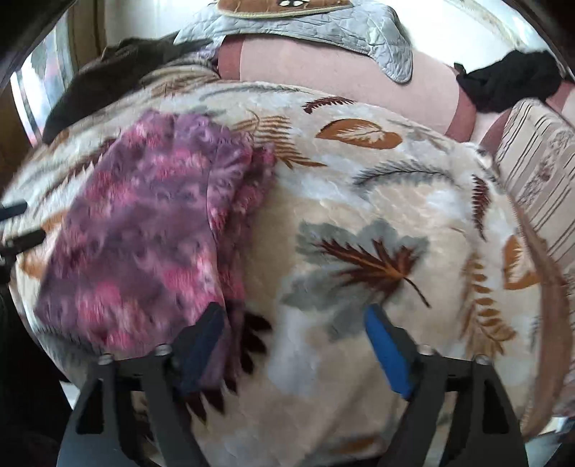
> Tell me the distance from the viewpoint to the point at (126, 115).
31.1 cm.
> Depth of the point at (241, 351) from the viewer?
14.6 cm.
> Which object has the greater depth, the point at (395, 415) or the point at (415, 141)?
The point at (415, 141).
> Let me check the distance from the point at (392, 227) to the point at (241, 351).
19.8 cm.
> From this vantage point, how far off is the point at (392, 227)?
23.0 cm.
